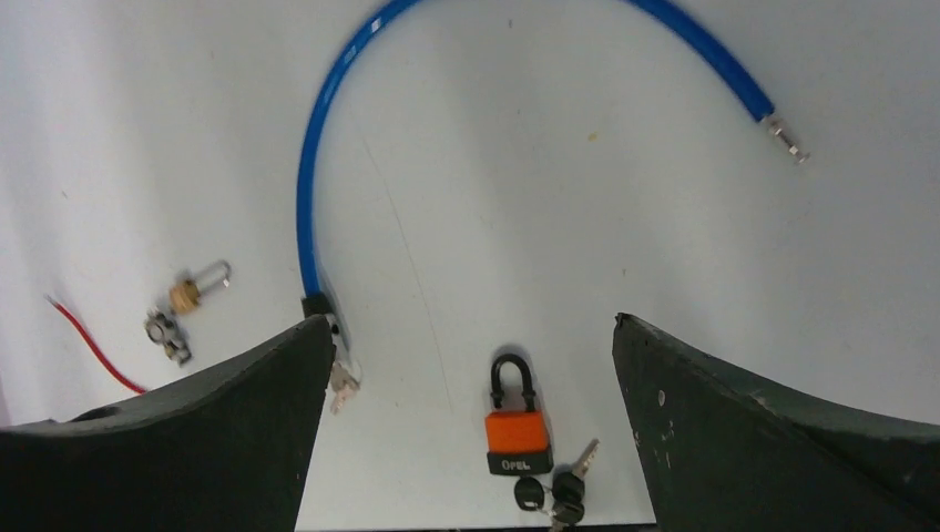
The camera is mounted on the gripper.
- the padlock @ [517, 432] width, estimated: 39 millimetres
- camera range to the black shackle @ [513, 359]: 346 millimetres
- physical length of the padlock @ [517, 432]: 84 millimetres
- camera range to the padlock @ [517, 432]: 336 millimetres
